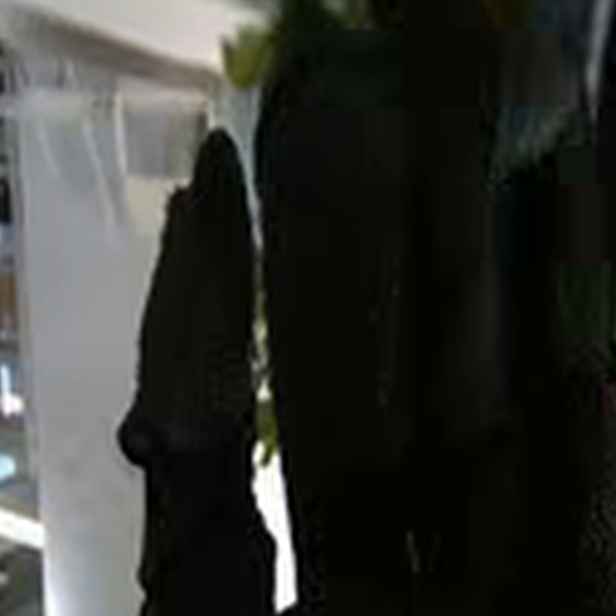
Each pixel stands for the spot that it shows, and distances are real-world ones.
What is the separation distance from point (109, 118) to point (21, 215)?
29.36 inches

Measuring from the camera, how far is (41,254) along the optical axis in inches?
125.14

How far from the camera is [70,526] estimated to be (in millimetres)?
3233

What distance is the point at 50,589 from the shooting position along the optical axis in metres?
3.342

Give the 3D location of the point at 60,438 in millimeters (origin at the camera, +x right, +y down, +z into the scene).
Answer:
(-1299, 401, 3212)

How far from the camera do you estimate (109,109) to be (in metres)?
2.796

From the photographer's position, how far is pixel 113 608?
3.130 metres

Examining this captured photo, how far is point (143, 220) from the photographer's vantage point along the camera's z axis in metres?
2.740

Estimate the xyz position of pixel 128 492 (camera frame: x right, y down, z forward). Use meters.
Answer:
(-0.900, 0.538, 3.016)

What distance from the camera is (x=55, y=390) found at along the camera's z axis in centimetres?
320.0

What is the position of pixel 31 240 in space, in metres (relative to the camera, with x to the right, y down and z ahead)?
(-1.429, -0.198, 3.204)

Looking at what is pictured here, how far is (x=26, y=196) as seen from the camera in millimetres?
3193

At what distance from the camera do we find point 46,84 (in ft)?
9.522
